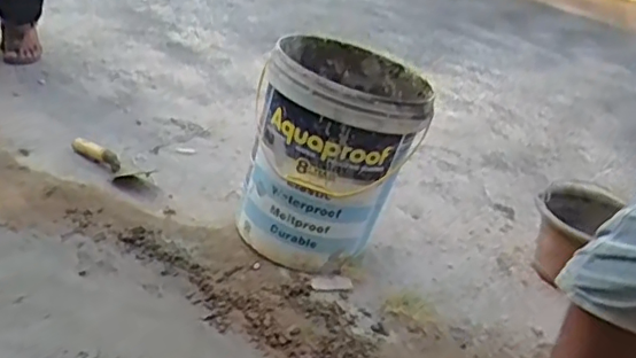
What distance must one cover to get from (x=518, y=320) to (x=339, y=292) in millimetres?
372

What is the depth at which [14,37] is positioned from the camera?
1.938 m

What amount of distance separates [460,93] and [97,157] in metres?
1.517

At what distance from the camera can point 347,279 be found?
1248 millimetres

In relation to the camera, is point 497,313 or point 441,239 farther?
point 441,239

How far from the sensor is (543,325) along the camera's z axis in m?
1.288

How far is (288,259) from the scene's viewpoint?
4.039ft

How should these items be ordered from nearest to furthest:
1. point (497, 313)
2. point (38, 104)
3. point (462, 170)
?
point (497, 313), point (38, 104), point (462, 170)

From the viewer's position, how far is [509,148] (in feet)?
6.772

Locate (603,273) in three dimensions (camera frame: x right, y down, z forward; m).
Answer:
(0.304, 0.101, 0.696)

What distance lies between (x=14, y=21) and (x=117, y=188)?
0.900 m

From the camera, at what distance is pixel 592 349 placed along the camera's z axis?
0.728 meters

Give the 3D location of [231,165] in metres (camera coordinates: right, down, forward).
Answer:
(-0.210, -0.032, 1.578)

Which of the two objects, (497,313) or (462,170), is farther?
(462,170)

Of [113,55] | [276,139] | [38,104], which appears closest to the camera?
[276,139]

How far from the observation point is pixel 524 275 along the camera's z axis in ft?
4.706

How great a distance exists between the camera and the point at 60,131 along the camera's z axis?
5.000ft

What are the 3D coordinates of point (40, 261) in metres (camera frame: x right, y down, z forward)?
(-0.477, 0.141, 1.123)

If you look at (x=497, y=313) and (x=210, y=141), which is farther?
(x=210, y=141)

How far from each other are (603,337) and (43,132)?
1.261m

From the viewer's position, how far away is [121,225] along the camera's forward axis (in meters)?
1.242

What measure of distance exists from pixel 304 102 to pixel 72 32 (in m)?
1.514

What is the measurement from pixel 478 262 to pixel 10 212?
96.3 centimetres
